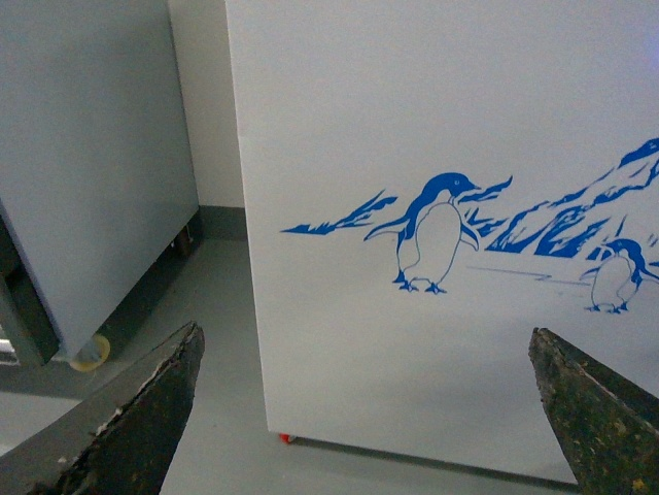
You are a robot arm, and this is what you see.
**Question:** Question for the scene: gripper goes 10cm ahead in its facing direction — is the fridge @ (449, 159) still beyond it? (Y/N)
**Answer:** Y

**Question:** Tell me which way, left or right, the TCP should go for the fridge @ (449, 159).
**Answer:** Right

